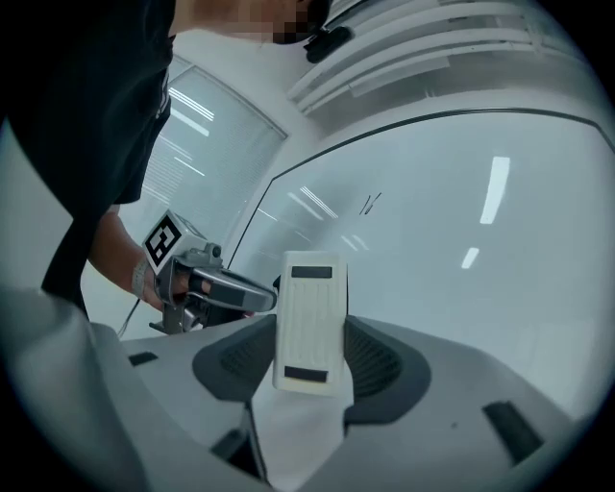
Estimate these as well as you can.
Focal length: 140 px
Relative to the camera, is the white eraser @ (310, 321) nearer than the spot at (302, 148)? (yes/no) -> Yes.
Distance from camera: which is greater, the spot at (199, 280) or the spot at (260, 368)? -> The spot at (199, 280).
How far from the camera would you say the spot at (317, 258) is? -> Around 12.3cm.
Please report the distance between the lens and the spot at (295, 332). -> Around 10.4cm.
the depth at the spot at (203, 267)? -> Around 16.9cm.
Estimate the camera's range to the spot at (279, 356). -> Around 9.9cm.
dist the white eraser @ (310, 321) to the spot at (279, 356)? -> Around 4.0cm.
